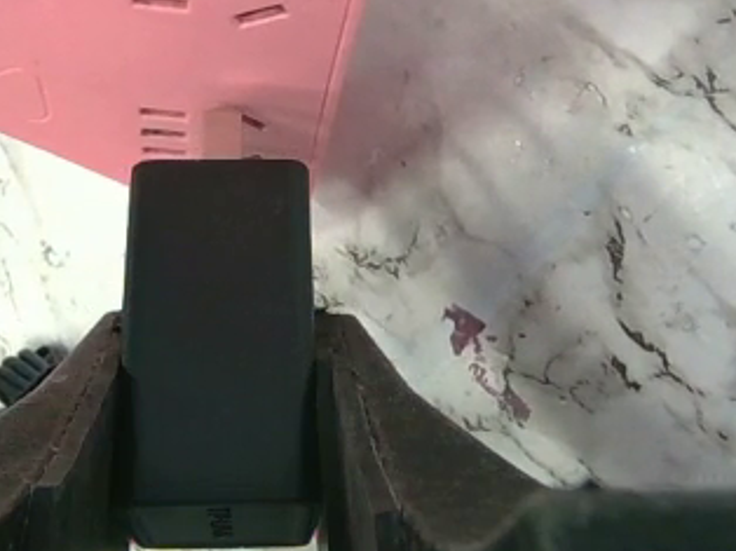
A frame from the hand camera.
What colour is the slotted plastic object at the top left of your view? The slotted plastic object is pink.
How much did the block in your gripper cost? I can't tell the block's price from this photo.
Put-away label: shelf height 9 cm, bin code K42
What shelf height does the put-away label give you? 9 cm
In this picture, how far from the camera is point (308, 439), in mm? 116 mm
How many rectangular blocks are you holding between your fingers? Just one
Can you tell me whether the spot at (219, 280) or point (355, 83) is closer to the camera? the spot at (219, 280)
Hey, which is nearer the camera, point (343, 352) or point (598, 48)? point (343, 352)
